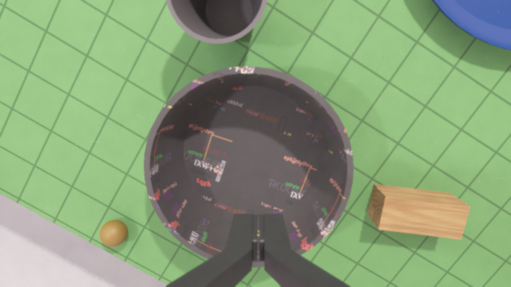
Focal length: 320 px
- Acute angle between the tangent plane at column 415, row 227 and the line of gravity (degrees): 90 degrees
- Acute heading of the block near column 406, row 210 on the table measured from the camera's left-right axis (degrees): 6 degrees
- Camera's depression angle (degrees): 78 degrees
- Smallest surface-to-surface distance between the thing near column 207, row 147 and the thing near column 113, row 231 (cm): 6.9 centimeters
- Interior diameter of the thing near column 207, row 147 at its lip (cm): 15.0 centimeters
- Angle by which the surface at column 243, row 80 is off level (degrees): 73 degrees
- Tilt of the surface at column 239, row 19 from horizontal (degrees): 0 degrees
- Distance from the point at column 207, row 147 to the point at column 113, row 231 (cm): 12.0 centimeters
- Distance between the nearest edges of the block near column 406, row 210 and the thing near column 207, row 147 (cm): 4.4 centimeters
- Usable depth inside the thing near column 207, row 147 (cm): 5.9 centimeters
